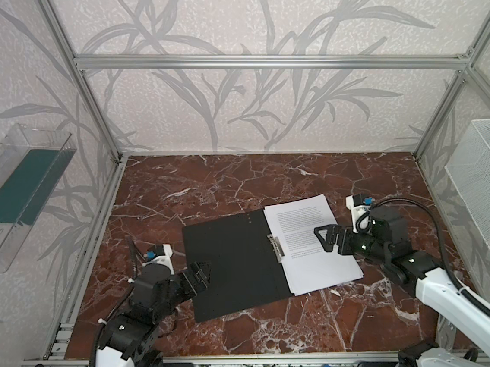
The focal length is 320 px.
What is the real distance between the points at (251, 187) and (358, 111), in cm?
46.9
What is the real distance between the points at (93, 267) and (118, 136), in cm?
50.5
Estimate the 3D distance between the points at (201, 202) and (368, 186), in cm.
60.1
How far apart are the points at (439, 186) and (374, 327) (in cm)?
61.5
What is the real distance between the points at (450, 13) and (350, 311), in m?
0.865
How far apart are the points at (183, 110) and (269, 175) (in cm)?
38.7
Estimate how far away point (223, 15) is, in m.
0.881
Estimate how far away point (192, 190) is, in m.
1.132
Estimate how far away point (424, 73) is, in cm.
103.2
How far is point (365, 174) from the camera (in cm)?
117.3
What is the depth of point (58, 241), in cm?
92.3
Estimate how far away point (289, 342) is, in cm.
81.2
